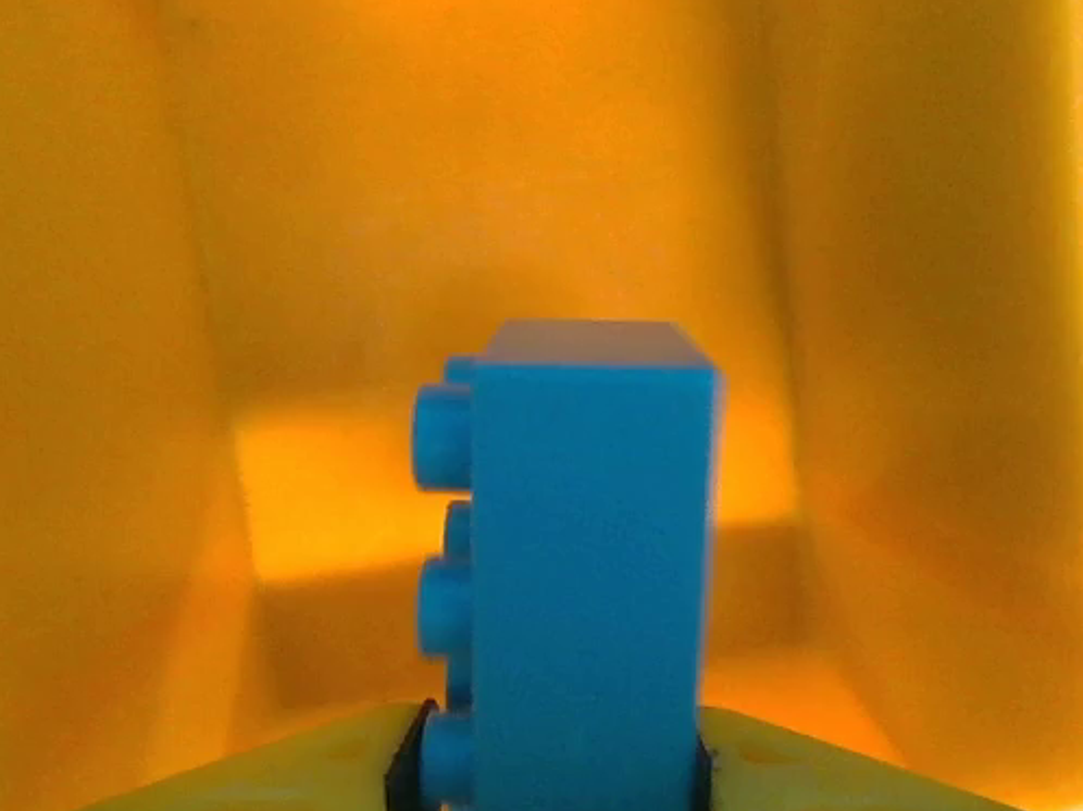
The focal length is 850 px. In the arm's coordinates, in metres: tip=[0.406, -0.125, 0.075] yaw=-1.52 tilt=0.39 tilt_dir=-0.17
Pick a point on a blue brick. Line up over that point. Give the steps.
Blue brick: pixel (570, 614)
Going straight down, the gripper lands at: (550, 748)
Gap right in the image ≈ 0.000 m
Gap up in the image ≈ 0.022 m
Image right, in the arm's axes = (cos(yaw), sin(yaw)) = (cos(-1.52), sin(-1.52)) = (0.051, -0.999)
Image up, in the arm's axes = (-sin(yaw), cos(yaw)) = (0.999, 0.051)
Move = gap right * image right + gap up * image up = 0.000 * (0.051, -0.999) + 0.022 * (0.999, 0.051) = (0.022, 0.001) m
Goal = tip + move = (0.406, -0.125) + (0.022, 0.001) = (0.428, -0.124) m
Distance to move = sqrt(0.022^2 + 0.001^2) = 0.022 m
Lined up before moving (within 0.02 m)? 0.022 >= 0.02, so no
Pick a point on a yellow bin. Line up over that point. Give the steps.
Yellow bin: pixel (934, 355)
Going straight down, the gripper lands at: (550, 748)
Gap right in the image ≈ 0.046 m
Gap up in the image ≈ 0.043 m
Image right, in the arm's axes = (cos(yaw), sin(yaw)) = (cos(-1.52), sin(-1.52)) = (0.051, -0.999)
Image up, in the arm's axes = (-sin(yaw), cos(yaw)) = (0.999, 0.051)
Move = gap right * image right + gap up * image up = 0.046 * (0.051, -0.999) + 0.043 * (0.999, 0.051) = (0.045, -0.044) m
Goal = tip + move = (0.406, -0.125) + (0.045, -0.044) = (0.451, -0.169) m
Distance to move = sqrt(0.045^2 + (-0.044)^2) = 0.063 m
Lined up before moving (within 0.02 m)? 0.063 >= 0.02, so no
